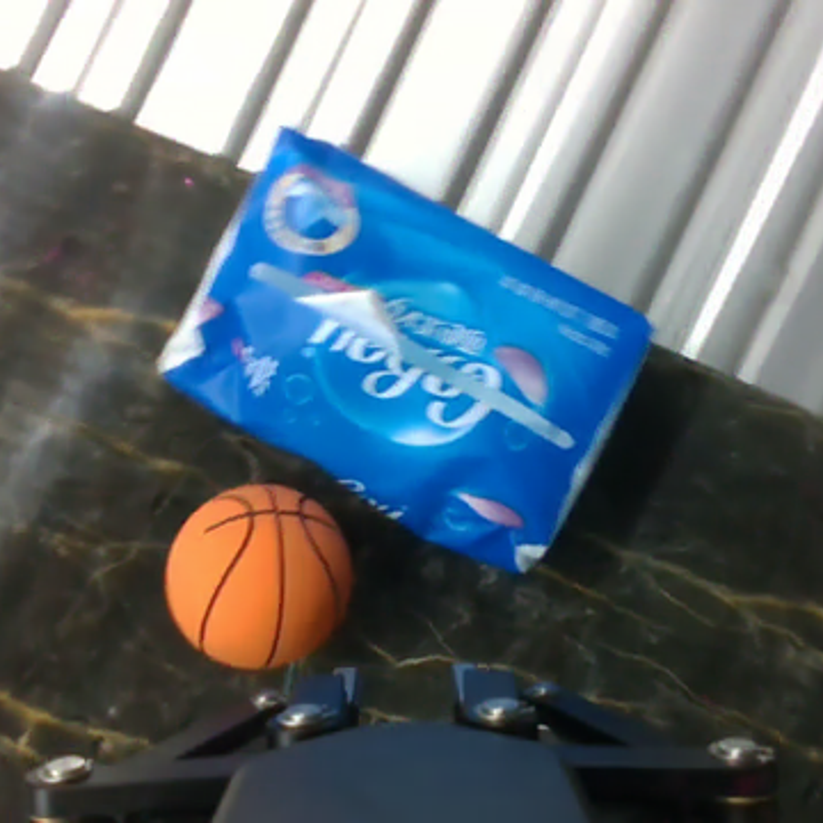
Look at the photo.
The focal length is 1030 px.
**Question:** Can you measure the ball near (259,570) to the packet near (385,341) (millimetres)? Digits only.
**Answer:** 81

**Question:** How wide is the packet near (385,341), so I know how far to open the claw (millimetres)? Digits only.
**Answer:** 94

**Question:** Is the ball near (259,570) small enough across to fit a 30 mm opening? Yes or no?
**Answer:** No.

